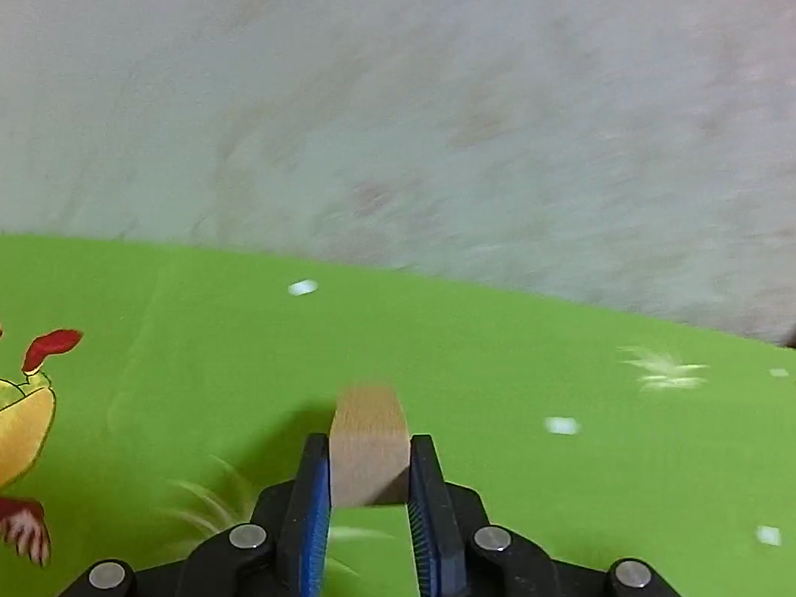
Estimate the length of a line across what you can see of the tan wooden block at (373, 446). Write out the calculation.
Actual size ≈ 2.1 cm
Opposite edges: (329, 446), (408, 446)
Apparent size = 408 − 329 = 79 px
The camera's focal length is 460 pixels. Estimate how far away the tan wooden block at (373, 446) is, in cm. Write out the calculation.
Distance = focal length × actual size / apparent size = 460 × 2.1 / 79 = 12.2 cm
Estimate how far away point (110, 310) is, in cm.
24.1
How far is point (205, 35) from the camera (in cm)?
18.6
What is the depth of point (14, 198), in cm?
24.2
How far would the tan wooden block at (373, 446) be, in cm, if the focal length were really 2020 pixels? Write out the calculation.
Distance = focal length × actual size / apparent size = 2020 × 2.1 / 79 = 53.7 cm
